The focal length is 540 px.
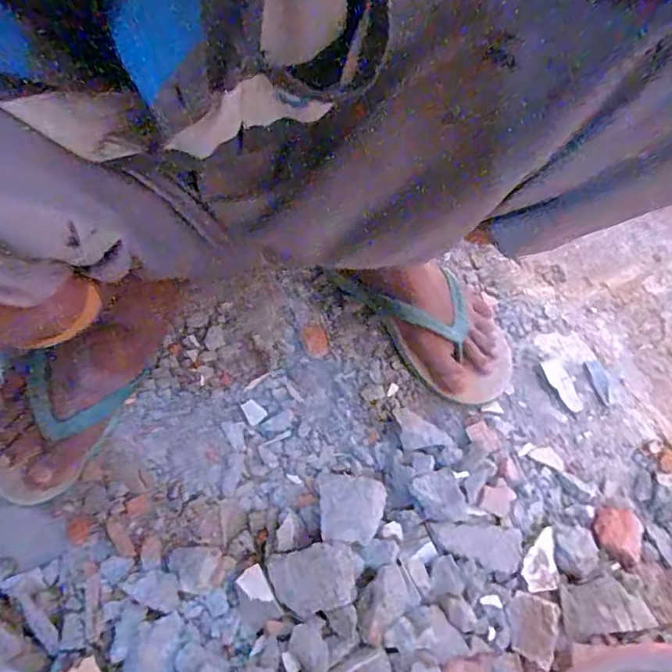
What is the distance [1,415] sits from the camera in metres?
0.494

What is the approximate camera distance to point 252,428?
0.545m

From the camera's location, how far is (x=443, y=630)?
43.4cm

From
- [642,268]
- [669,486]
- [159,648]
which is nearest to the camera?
[159,648]

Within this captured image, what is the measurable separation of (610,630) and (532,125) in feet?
1.369

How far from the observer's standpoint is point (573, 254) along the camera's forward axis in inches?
25.84

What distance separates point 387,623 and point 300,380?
246 millimetres

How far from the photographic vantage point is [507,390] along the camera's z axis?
22.84 inches

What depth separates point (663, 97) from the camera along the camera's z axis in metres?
0.214

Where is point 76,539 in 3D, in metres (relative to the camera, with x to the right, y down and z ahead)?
(-0.230, 0.180, 0.476)

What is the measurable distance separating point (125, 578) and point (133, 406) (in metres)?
0.162

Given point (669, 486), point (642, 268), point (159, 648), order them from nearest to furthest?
point (159, 648), point (669, 486), point (642, 268)

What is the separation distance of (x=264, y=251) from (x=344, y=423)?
0.223 metres

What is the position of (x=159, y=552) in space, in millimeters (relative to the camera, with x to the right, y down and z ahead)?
(-155, 190, 472)

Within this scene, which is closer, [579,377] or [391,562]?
[391,562]

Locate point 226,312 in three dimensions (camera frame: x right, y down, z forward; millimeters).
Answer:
(-123, -26, 602)

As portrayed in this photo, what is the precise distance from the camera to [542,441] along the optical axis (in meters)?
0.555

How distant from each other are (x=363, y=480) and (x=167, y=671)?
21.2 centimetres

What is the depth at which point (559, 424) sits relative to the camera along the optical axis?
0.564 meters

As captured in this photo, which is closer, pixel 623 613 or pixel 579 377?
pixel 623 613

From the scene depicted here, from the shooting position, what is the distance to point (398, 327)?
0.579m

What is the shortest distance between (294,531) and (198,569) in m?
0.086
